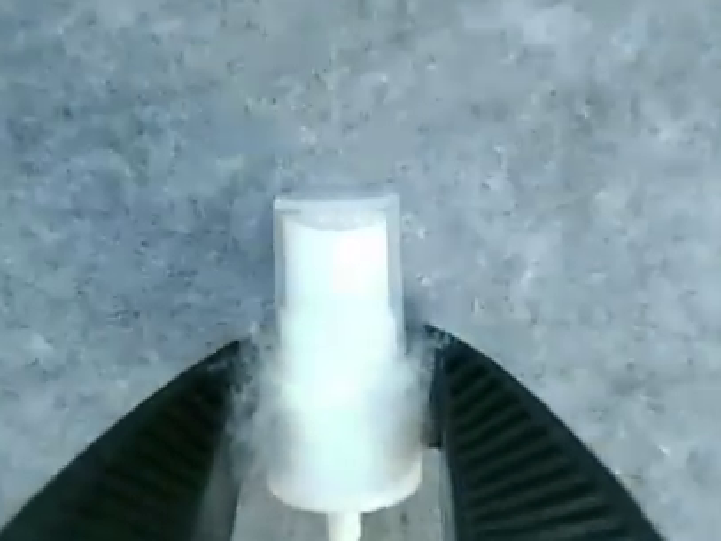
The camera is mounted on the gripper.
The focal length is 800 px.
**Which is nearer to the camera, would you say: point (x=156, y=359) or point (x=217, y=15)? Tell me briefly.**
Point (x=217, y=15) sits closer.

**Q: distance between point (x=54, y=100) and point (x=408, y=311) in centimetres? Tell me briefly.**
They're about 5.5cm apart.

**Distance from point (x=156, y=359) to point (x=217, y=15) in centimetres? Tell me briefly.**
roughly 5.2cm

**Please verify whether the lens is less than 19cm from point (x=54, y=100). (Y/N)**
Y

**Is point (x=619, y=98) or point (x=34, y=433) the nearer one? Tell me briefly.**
Point (x=619, y=98) is nearer the lens.

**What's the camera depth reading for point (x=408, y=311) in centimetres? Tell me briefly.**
Maybe 11.5cm.

